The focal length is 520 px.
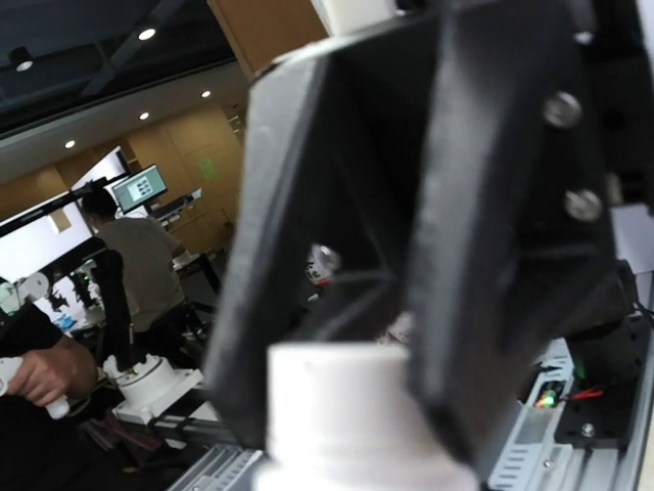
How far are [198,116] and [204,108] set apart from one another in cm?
10.6

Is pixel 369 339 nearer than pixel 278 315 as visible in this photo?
No

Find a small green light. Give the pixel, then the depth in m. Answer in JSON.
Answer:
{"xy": [545, 396], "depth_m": 0.515}

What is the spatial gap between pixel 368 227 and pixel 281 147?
0.105 ft

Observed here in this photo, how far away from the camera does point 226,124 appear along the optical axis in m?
5.13

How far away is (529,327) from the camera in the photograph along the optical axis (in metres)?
0.08

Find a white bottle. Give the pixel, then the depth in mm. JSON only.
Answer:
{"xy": [353, 409], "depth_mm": 62}

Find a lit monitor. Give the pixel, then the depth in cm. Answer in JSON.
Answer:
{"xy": [141, 187], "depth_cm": 352.0}

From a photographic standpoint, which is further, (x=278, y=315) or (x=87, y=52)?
(x=87, y=52)

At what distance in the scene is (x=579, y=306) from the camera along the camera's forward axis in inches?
3.49

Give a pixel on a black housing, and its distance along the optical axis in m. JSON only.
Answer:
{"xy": [450, 205], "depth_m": 0.067}

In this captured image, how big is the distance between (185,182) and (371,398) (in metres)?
5.13

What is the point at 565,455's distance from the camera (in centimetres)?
41.7

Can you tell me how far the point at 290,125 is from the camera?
100 mm

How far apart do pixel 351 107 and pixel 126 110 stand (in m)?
5.32

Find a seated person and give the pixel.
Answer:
(133, 266)

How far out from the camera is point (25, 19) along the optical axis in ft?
11.04

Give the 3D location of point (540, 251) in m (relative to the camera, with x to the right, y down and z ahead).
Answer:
(0.046, 0.001, 0.105)

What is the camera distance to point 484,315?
0.06 metres

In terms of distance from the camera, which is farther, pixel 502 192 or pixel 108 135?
pixel 108 135

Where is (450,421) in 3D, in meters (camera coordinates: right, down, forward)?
(0.014, 0.019, 0.055)

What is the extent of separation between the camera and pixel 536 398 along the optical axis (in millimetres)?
519
